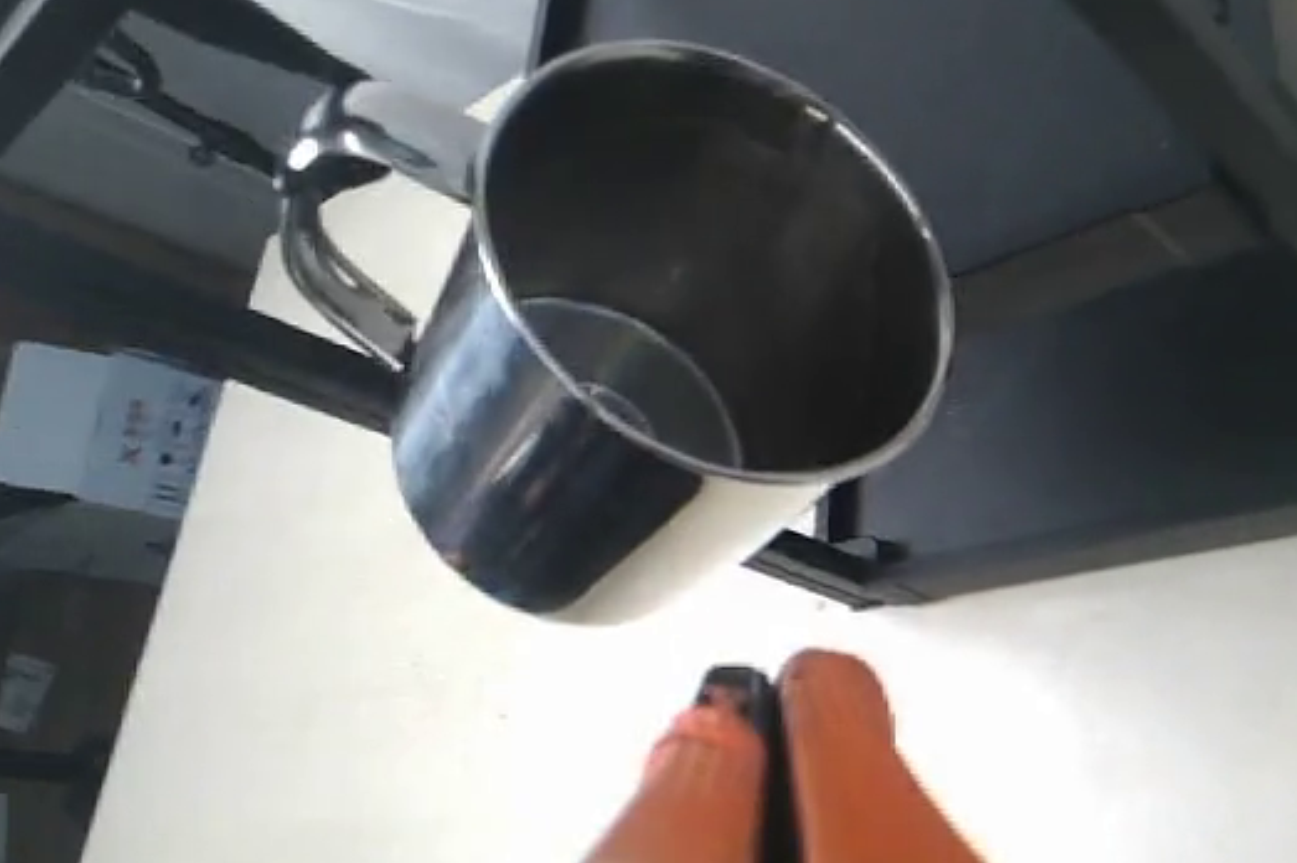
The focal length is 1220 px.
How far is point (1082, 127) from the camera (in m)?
0.234
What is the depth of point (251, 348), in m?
0.283
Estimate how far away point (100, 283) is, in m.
0.262
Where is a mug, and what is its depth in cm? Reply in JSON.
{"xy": [685, 333], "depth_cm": 24.7}
